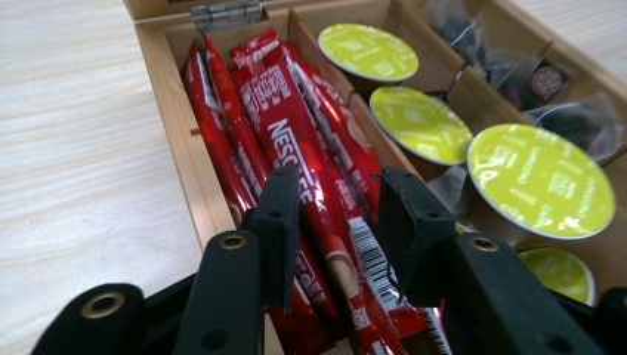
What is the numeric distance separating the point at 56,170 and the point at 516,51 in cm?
29.2

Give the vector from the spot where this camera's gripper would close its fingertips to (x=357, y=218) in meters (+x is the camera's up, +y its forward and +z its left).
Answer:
(-0.007, 0.005, -0.006)

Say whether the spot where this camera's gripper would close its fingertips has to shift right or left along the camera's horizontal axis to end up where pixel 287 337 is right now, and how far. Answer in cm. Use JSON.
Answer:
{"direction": "left", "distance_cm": 1.8}

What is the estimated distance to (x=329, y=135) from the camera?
13.0cm

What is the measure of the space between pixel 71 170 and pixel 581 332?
0.770 feet

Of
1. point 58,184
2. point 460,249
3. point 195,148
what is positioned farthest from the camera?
point 58,184

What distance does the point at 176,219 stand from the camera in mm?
180

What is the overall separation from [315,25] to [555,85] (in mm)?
141

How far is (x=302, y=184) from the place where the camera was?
95 mm

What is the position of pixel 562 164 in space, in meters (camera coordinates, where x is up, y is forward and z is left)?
(0.005, 0.125, -0.098)

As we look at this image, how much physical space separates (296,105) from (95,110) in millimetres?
170

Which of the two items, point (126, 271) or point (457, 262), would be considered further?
point (126, 271)

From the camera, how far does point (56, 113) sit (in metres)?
0.213

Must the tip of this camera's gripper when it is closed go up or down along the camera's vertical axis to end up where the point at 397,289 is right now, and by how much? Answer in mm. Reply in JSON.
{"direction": "down", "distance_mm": 30}

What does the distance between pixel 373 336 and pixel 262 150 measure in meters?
0.077

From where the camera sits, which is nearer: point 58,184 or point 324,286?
point 324,286

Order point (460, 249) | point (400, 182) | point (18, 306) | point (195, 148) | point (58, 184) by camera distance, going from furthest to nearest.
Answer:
point (58, 184)
point (18, 306)
point (195, 148)
point (400, 182)
point (460, 249)

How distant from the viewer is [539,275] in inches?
5.27

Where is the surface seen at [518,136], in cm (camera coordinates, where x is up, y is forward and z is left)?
(1.7, 13.3, -8.5)

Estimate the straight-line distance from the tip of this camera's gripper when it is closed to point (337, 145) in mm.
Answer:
25

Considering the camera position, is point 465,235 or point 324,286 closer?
point 465,235

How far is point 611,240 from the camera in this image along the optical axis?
0.416 feet

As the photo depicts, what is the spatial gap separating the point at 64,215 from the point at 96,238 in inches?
0.99

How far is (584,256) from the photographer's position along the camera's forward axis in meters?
0.135

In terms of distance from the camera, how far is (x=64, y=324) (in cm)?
5.1

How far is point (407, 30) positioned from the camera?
19.2 cm

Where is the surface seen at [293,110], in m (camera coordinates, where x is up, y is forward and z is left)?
(0.026, 0.126, 0.008)
